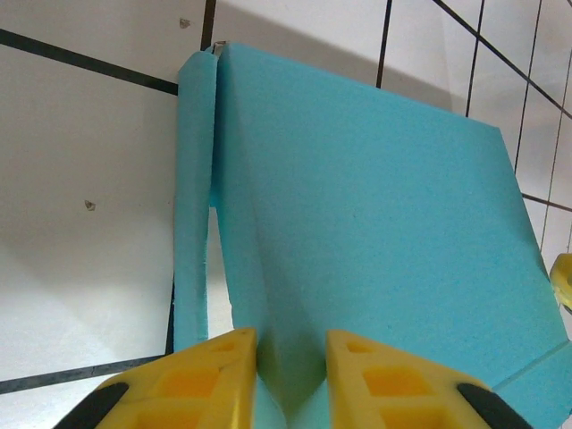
Pixel [37, 59] has a depth from the camera of 4 inches.
Measured point to point, pixel [509, 239] and pixel [37, 59] are 9 inches apart.
Between pixel [454, 194] and pixel [54, 103], the one more in the foreground is pixel [54, 103].
The depth of pixel [233, 273] is 5 inches.
The depth at pixel [509, 239] is 7 inches.
From the viewpoint of this photo, pixel [53, 353] is 4 inches away.
Pixel [147, 231] sits 5 inches from the camera.
